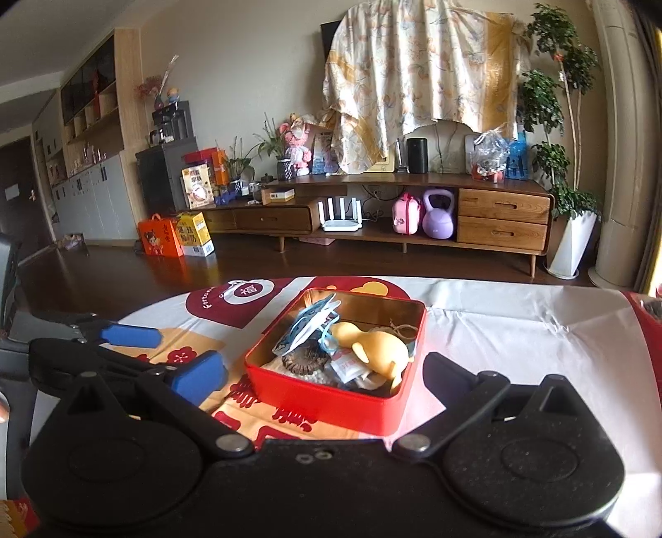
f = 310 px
Relative to the camera, the surface at (98,281) sits at a depth of 2.02 meters.
From the lens, the surface at (475,299) is about 0.48 meters away.
The Euclidean distance from the surface at (274,178) to the surface at (173,219) measures 0.81 meters.
The direct distance between the surface at (151,446) and the surface at (415,196) works out to 1.69 meters.
Along the camera's viewing axis, the surface at (274,178) is 2.01 meters out.
The estimated depth of the surface at (151,446) from the camera is 0.05 meters.
The image puts the surface at (505,92) at a depth of 1.18 meters.
